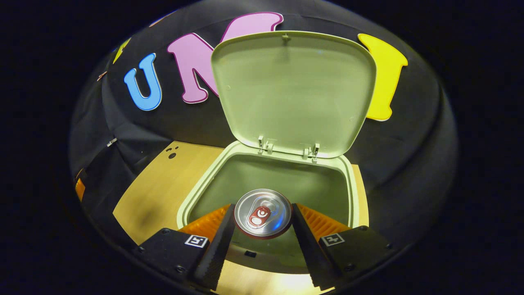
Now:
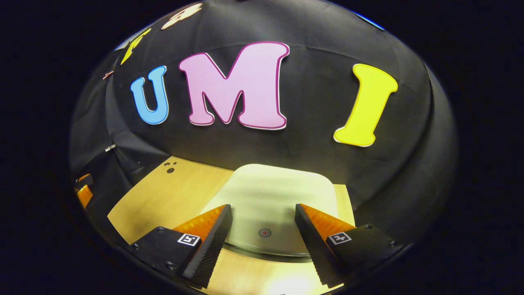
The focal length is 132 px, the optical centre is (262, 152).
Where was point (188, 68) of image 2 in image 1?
[176, 49]
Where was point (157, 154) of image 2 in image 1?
[159, 141]
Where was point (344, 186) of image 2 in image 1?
[356, 166]
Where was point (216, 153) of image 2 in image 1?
[216, 133]
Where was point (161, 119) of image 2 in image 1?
[155, 103]
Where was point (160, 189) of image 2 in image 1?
[162, 177]
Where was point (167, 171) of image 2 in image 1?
[168, 157]
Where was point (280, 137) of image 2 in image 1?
hidden
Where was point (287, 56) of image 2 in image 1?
[282, 23]
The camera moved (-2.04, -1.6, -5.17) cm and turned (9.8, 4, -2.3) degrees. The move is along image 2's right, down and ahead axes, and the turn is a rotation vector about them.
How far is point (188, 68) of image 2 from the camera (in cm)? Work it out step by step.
In image 1: (176, 49)
Lens distortion: too large to triangulate
Estimated depth ≈ 29.3 cm
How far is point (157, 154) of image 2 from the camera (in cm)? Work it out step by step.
In image 1: (159, 141)
Lens distortion: too large to triangulate
Estimated depth ≈ 73.7 cm
